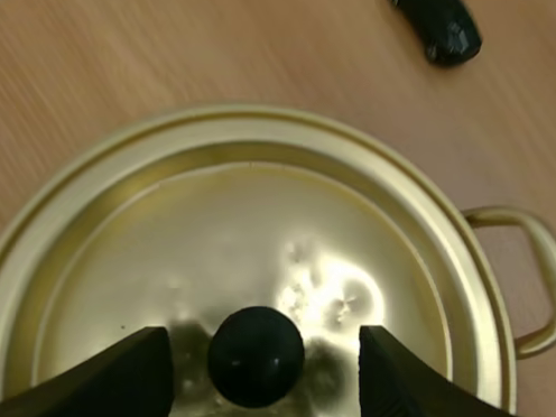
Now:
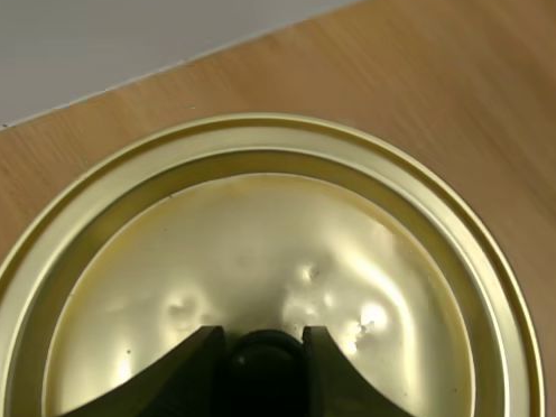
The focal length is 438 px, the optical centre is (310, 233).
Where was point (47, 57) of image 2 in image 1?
out of view
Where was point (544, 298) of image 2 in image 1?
out of view
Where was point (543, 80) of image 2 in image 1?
out of view
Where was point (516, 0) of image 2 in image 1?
out of view
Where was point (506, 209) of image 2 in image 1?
out of view
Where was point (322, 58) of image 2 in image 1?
out of view
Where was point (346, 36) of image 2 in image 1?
out of view
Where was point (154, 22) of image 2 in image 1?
out of view
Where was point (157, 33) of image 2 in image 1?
out of view
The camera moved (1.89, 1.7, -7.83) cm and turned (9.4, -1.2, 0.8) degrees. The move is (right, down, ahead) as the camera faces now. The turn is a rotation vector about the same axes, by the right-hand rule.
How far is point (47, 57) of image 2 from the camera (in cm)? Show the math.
In image 1: out of view, so can't triangulate
Estimated depth ~ 28.0 cm
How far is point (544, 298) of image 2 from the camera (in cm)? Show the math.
In image 1: out of view, so can't triangulate
Estimated depth ~ 31.7 cm
